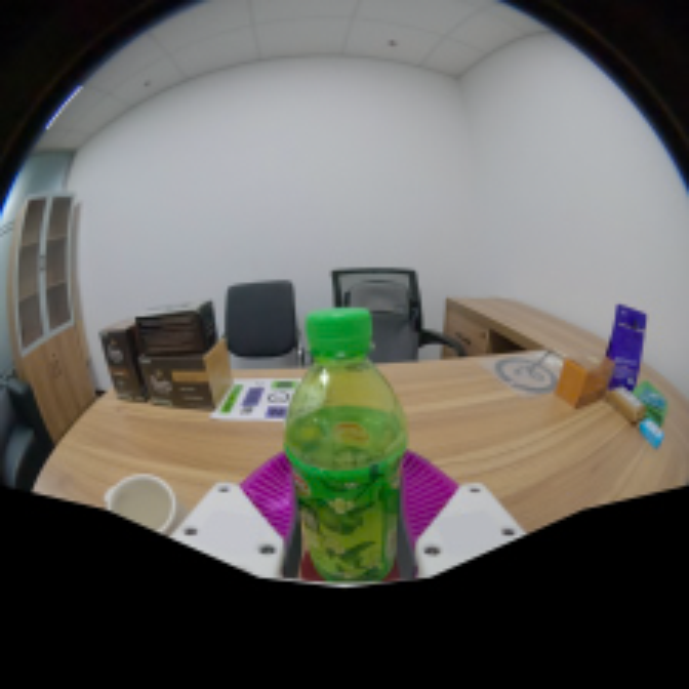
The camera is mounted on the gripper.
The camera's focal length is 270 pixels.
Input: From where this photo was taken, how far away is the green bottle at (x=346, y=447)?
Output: ~93 mm
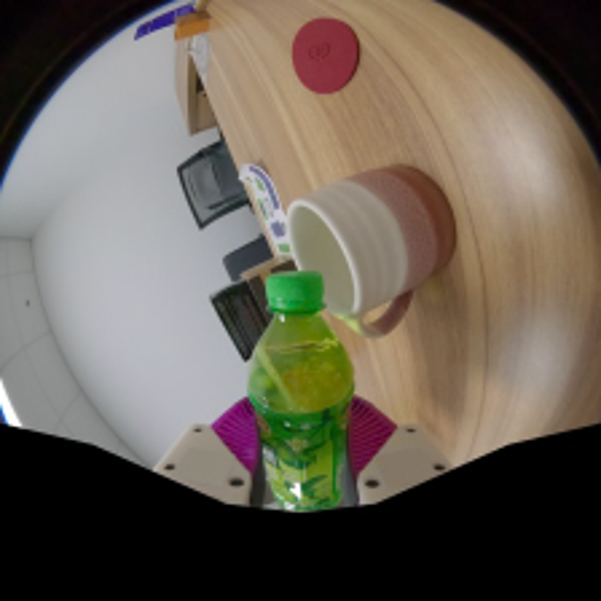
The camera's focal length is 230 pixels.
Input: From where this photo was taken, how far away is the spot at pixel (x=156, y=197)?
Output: ~1269 mm
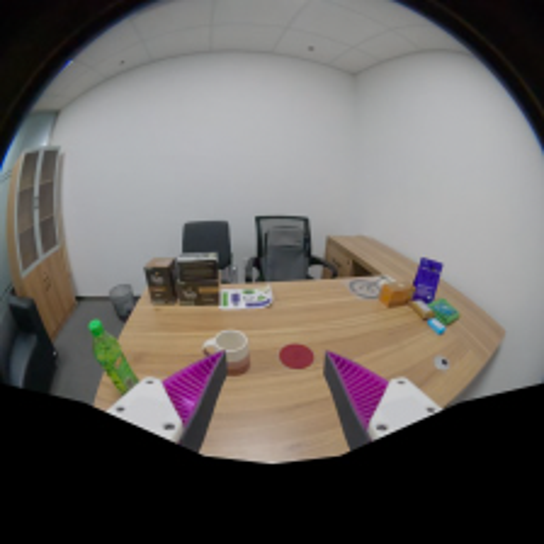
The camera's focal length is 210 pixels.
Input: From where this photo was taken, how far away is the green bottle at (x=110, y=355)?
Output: ~272 mm
